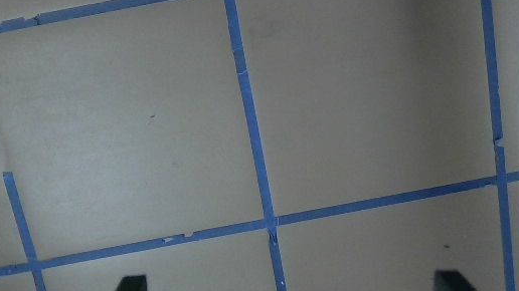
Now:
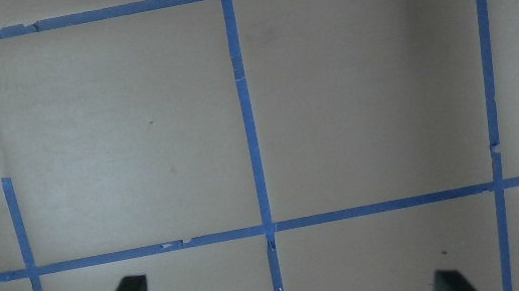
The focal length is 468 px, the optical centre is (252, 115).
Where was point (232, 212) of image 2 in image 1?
[234, 206]
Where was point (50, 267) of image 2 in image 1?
[52, 261]
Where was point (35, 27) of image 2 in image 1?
[36, 20]
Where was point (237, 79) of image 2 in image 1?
[239, 73]
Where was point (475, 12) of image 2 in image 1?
[479, 5]
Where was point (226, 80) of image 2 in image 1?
[228, 74]
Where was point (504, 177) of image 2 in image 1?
[507, 171]
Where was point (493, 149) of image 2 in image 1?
[496, 142]
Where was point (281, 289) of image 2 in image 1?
[283, 283]
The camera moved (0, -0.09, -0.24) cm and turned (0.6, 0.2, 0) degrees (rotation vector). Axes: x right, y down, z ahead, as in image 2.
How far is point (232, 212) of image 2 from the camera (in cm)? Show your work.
Match in image 1: (234, 206)
Lens distortion: small
Without the rotation = (234, 206) rotated by (-0.6, -0.2, 0) degrees = (232, 211)
Disparity in y = 211 - 212 = -1 px, too small to triangulate
Depth by eye ≈ 47.5 cm
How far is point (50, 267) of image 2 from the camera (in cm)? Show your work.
Match in image 1: (52, 261)
Lens distortion: small
Without the rotation = (52, 261) rotated by (-0.6, -0.2, 0) degrees = (49, 267)
Disparity in x = 49 - 50 = -1 px, too small to triangulate
Depth by eye ≈ 48.0 cm
